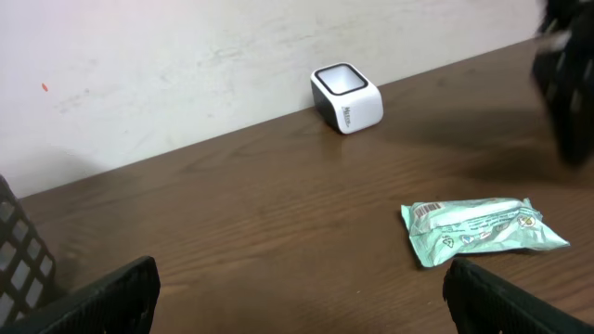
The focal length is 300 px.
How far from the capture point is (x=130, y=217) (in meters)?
0.412

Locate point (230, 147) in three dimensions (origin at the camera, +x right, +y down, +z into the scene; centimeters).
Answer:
(-12.2, -3.7, 53.9)

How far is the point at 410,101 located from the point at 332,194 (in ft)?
0.977

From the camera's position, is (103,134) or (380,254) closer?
(380,254)

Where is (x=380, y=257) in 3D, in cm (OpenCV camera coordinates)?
(7.8, 8.7, 29.0)

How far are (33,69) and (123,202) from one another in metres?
0.243

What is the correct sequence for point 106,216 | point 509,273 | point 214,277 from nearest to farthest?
point 509,273 < point 214,277 < point 106,216

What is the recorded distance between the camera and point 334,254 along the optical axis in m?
0.302

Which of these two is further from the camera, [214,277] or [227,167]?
[227,167]

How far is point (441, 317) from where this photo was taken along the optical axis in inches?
9.17

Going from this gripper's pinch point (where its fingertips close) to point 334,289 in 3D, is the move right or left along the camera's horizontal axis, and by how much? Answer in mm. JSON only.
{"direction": "right", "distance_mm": 33}

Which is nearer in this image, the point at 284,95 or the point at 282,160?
the point at 282,160

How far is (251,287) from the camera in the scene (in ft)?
0.936

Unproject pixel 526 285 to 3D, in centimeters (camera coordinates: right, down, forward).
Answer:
(18.5, 9.6, 24.2)

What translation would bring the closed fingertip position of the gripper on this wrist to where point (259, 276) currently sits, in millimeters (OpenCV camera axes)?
(-37, 73, 199)

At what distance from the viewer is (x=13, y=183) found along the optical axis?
501 millimetres

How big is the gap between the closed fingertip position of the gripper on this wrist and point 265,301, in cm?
19.7

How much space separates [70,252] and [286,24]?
47.8 centimetres

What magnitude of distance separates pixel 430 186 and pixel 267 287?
0.729 ft

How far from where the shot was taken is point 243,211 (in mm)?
380

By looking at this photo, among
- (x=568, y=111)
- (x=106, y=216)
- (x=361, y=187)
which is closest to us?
(x=568, y=111)

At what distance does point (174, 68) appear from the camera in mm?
510

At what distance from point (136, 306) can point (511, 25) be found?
91.1 centimetres

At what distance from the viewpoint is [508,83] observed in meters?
0.564

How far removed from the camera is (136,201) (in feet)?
1.452

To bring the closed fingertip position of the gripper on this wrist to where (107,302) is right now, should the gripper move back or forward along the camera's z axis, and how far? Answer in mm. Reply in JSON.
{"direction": "back", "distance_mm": 20}

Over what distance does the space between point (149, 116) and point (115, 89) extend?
66mm
